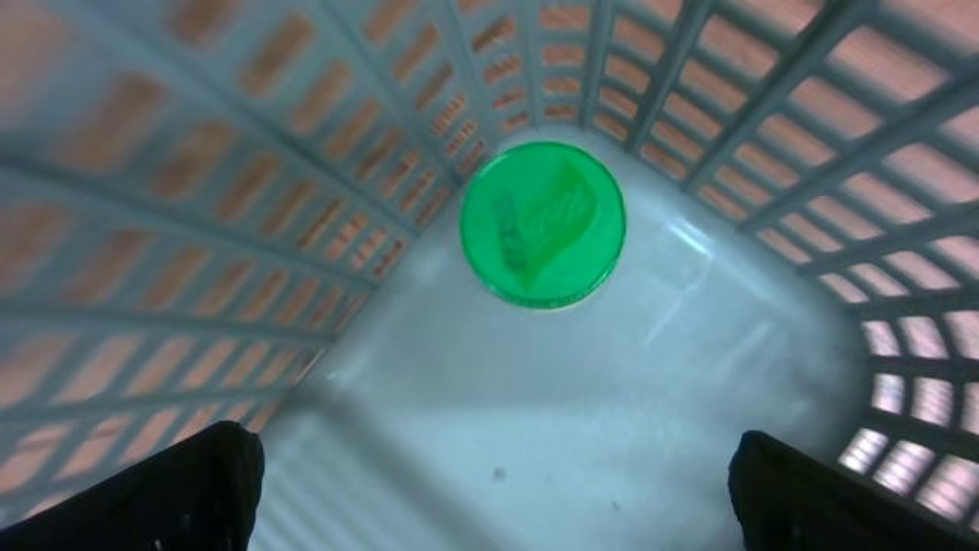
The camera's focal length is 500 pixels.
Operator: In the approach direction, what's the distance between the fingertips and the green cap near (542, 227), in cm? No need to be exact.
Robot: ~11 centimeters.
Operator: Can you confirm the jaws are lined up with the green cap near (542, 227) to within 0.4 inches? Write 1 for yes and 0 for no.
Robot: 0
